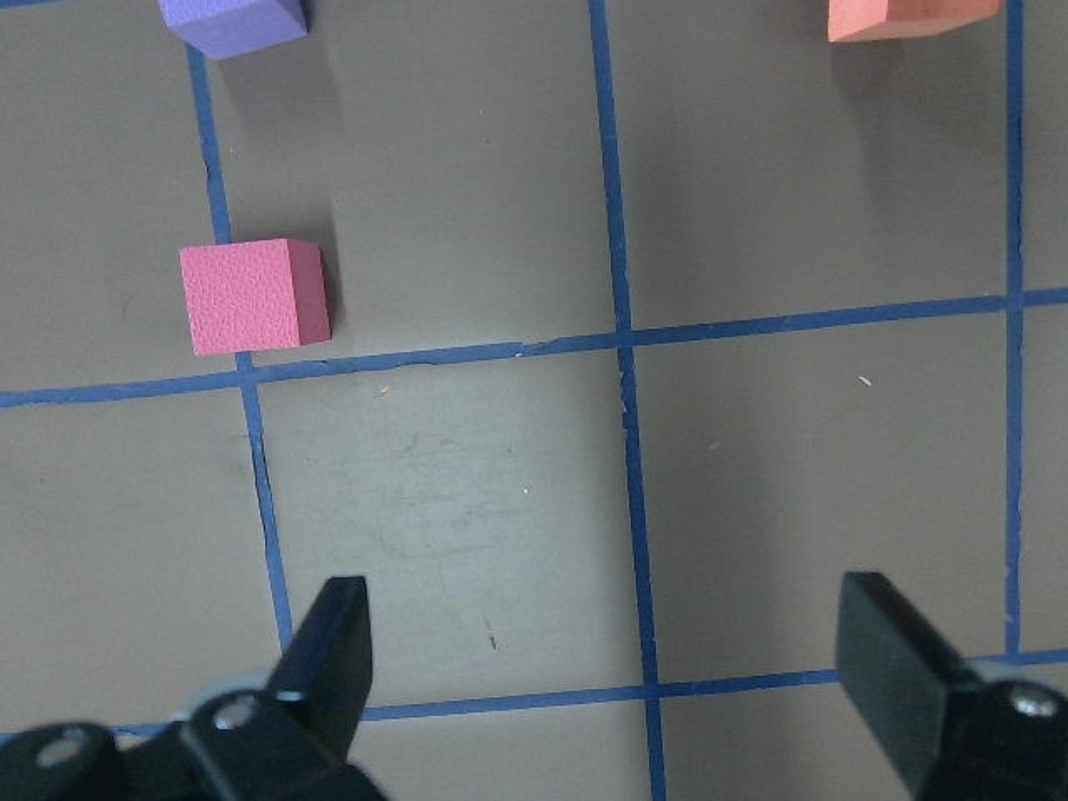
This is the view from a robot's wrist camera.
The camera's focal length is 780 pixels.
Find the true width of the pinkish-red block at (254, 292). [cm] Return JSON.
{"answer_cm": 7.4}

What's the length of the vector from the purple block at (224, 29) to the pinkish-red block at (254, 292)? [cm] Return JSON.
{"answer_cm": 14.4}

